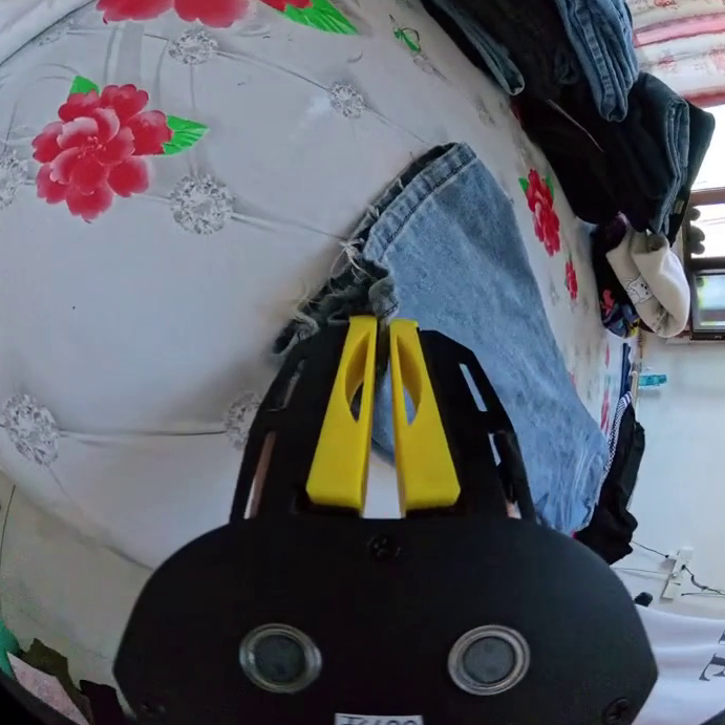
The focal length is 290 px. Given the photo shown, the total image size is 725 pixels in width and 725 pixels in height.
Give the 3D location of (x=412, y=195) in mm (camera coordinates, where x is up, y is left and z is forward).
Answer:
(133, -39, 210)

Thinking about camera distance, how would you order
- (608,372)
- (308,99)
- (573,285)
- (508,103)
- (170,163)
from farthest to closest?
(608,372), (573,285), (508,103), (308,99), (170,163)

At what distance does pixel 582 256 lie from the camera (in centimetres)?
52.9

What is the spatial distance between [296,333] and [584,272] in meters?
0.69

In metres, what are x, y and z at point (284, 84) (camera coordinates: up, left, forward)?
(0.186, 0.060, 0.142)

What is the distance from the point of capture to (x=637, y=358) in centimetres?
150.6

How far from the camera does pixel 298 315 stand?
0.17 meters

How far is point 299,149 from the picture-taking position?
0.16m

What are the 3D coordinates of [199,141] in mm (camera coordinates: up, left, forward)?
(120, 97, 124)

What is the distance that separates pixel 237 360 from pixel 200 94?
163 millimetres

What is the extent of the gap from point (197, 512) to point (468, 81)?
1.695 ft

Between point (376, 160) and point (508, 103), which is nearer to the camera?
point (376, 160)

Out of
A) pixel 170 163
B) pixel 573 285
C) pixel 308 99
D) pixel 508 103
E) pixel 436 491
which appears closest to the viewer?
pixel 436 491

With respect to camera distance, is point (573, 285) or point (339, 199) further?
point (573, 285)

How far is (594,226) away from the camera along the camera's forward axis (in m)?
0.61

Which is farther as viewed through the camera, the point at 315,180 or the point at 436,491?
the point at 315,180

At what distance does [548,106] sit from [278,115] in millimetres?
515

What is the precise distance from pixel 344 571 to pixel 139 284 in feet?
0.49

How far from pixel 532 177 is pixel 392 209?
0.34 meters

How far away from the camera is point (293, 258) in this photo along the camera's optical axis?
0.553ft

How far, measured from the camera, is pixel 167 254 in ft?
0.42

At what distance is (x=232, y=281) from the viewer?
150 millimetres

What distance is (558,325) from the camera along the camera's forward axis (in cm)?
42.8
